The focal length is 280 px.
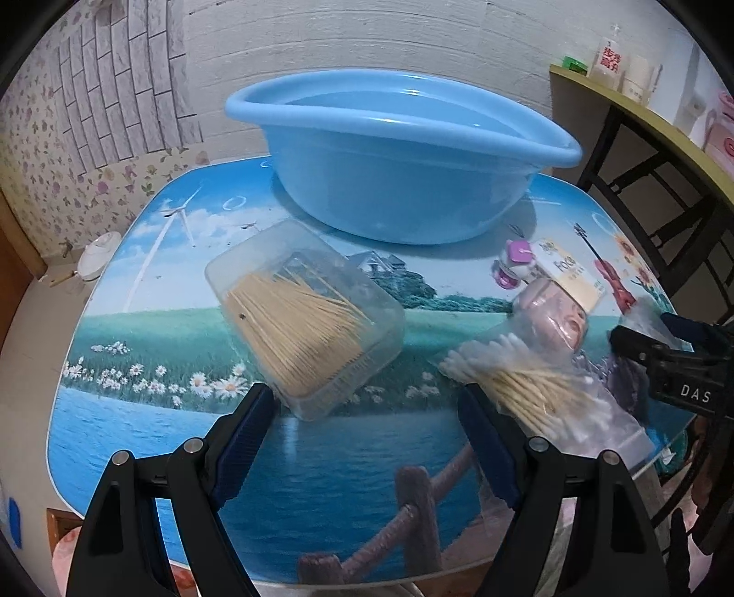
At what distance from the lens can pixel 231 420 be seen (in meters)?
0.083

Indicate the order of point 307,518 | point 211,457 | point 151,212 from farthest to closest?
point 151,212 → point 307,518 → point 211,457

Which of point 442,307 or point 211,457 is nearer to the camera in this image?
point 211,457

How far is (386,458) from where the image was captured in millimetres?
107

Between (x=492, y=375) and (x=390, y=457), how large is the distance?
57 mm

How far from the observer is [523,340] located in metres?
0.123

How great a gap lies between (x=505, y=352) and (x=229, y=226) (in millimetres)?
204

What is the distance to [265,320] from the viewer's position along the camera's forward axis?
12.5 centimetres

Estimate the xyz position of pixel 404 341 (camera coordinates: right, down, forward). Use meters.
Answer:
(0.019, 0.015, 0.141)

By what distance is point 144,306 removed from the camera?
14.6cm

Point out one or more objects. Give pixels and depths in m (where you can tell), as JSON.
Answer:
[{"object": "picture-printed table", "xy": [137, 413], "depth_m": 0.105}, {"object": "white wall", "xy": [367, 41]}, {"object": "light blue plastic basin", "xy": [399, 155], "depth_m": 0.107}]

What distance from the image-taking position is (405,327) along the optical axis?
146 mm

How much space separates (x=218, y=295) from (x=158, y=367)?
0.054 metres

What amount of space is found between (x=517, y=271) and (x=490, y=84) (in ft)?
2.065

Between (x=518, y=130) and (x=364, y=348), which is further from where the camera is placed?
(x=518, y=130)

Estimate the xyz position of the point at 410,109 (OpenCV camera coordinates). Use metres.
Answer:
(0.049, -0.223, 0.252)

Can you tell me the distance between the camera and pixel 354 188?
135mm

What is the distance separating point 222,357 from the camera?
13.0 centimetres
